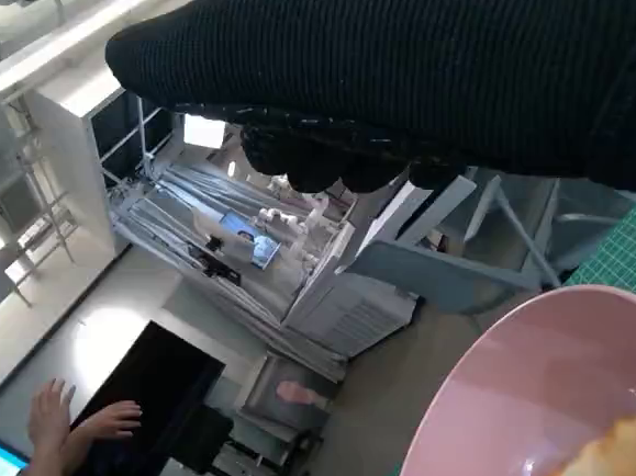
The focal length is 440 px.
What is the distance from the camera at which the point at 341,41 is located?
0.07 metres

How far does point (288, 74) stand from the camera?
0.08 metres

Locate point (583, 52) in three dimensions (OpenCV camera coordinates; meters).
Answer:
(0.037, -0.026, 0.060)

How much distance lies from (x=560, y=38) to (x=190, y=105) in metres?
0.07

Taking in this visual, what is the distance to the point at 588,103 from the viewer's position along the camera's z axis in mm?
62

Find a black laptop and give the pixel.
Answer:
(156,404)

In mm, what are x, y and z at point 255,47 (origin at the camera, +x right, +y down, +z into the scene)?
(-12, -36, 82)

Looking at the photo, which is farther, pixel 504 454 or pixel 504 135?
pixel 504 454

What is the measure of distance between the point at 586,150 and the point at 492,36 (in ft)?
0.07

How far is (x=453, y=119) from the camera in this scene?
0.237 ft

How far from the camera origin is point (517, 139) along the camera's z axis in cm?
6.9

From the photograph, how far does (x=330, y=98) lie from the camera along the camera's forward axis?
7.9 centimetres

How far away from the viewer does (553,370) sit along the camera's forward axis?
0.793 feet

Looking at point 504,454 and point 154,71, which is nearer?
point 154,71

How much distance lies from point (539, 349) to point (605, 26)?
0.22 m

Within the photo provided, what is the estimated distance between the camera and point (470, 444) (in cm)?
26.7

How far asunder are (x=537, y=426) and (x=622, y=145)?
0.24 metres
